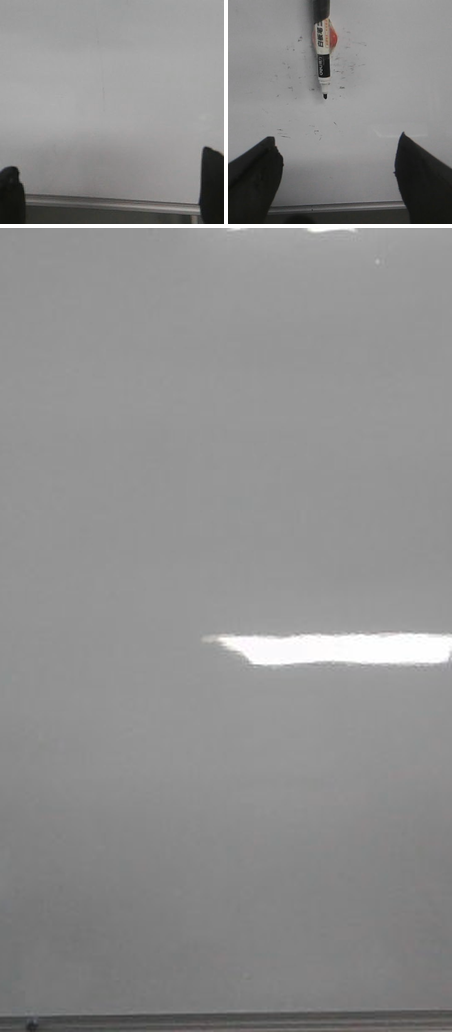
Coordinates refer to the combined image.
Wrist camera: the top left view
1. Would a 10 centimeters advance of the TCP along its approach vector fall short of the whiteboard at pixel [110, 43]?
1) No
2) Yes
2
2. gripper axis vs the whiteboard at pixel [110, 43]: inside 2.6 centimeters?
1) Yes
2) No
1
